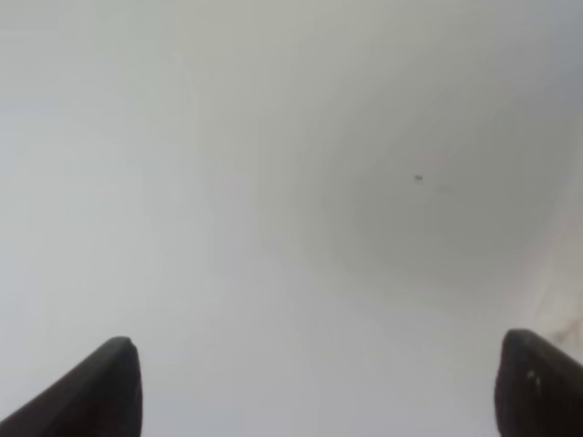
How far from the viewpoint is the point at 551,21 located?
0.18 m

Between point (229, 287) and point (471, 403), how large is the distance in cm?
10.0

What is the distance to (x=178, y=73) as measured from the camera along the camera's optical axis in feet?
0.63

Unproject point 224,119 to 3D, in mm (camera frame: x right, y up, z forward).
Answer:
(-23, 33, 193)

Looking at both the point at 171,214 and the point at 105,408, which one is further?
the point at 171,214

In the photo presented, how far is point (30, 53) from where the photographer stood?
7.54 inches

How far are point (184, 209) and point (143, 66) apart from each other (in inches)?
2.02

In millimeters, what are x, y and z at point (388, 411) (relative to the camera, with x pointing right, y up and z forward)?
(37, -74, 211)

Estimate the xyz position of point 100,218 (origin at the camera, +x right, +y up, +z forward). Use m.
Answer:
(-0.069, -0.001, 0.201)

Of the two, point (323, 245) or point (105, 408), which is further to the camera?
point (323, 245)

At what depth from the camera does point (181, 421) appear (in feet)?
0.70

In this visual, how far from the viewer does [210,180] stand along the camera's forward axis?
19.7 cm

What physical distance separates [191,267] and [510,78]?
128 mm

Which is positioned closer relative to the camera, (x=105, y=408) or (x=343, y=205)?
(x=105, y=408)

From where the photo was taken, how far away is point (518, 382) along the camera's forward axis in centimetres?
10.1

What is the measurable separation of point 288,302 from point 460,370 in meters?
0.07

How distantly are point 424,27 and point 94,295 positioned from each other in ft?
0.49

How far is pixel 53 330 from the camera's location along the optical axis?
210 millimetres

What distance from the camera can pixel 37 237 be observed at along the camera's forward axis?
203 millimetres

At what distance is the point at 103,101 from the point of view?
19.3cm
